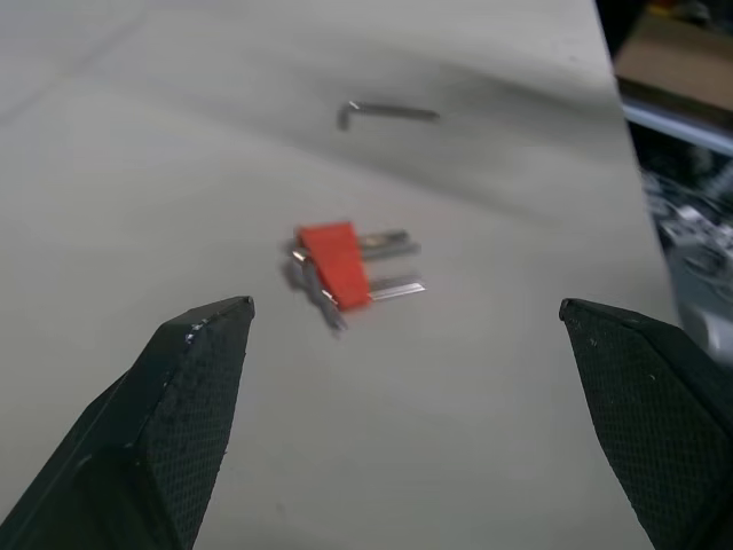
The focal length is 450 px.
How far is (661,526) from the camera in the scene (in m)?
0.07

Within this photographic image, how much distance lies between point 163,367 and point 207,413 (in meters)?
0.01

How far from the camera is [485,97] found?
0.35 metres

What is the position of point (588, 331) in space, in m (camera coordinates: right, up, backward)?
(0.045, -0.011, -0.092)

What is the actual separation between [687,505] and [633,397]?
17mm

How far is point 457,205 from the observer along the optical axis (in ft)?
0.88

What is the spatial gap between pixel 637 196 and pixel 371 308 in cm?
21.6

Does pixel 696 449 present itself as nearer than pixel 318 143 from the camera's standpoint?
Yes

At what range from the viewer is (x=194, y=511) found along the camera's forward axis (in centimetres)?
6.9

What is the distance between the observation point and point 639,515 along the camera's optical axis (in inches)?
2.92

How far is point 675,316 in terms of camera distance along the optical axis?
0.23 metres

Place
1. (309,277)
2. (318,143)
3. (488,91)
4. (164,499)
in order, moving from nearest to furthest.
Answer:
1. (164,499)
2. (309,277)
3. (318,143)
4. (488,91)

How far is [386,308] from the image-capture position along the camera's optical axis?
215 mm

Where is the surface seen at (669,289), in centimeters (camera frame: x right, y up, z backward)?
(17.0, -0.8, -25.3)

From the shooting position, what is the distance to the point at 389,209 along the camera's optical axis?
0.843 ft

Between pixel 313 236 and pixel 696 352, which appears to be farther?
pixel 313 236

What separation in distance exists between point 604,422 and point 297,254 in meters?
0.16

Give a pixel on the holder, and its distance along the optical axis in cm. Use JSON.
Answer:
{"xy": [336, 265], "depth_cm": 21.3}
